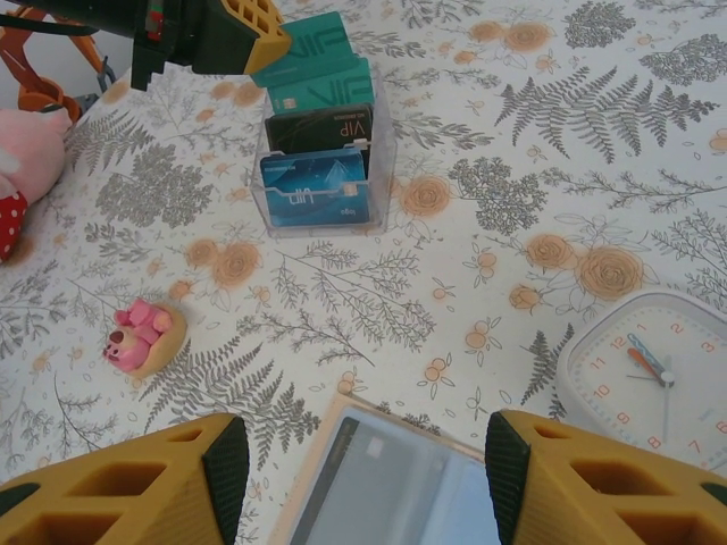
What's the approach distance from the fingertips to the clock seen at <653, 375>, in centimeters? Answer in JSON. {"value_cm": 11.6}
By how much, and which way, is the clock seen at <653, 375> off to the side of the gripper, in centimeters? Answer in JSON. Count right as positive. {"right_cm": 15.1}
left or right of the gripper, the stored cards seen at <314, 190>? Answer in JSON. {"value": "left"}
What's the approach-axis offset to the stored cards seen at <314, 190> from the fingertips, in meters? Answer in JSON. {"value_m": 0.283}
